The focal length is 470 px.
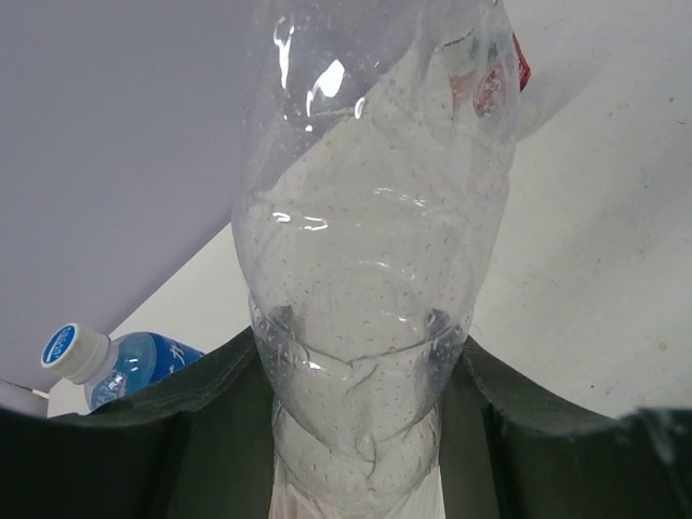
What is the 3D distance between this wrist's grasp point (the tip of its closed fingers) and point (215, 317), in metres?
0.47

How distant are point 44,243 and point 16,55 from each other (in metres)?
0.23

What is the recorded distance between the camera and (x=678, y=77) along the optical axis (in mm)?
378

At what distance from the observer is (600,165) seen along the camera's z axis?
37.7 centimetres

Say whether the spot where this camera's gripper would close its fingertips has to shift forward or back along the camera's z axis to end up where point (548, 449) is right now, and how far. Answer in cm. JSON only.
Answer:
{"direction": "back", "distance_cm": 10.5}

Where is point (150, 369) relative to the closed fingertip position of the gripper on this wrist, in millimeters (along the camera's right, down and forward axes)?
(-128, 51, 153)

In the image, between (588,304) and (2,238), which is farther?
(2,238)

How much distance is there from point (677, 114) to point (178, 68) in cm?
51.5

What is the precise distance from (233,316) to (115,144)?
0.25 m

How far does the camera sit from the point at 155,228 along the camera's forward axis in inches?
25.94

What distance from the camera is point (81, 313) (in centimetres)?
68.5

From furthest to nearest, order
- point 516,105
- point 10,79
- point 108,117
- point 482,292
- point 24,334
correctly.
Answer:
point 24,334
point 108,117
point 10,79
point 516,105
point 482,292

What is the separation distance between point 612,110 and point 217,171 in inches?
18.87

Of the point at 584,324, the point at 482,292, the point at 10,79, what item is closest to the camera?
the point at 584,324

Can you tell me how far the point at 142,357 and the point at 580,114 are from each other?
0.41 metres

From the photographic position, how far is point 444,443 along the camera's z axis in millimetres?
110

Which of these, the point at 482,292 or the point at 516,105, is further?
the point at 516,105

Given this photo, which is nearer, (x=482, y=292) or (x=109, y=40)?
(x=482, y=292)

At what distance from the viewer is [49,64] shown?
512 mm

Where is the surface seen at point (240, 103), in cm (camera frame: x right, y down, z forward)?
(-13.4, -20.0, 61.0)

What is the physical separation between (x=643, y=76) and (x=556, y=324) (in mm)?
250

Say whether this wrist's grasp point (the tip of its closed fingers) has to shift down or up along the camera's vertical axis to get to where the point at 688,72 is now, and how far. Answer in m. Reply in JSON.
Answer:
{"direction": "up", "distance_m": 0.177}

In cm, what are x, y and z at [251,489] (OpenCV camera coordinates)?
(-2.0, 4.8, 9.9)

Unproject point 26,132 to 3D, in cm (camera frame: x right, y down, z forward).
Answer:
(-35.3, -14.1, 53.9)

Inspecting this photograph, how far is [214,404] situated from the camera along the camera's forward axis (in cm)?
7.8

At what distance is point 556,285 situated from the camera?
1.129ft

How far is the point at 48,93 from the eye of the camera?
52.6cm
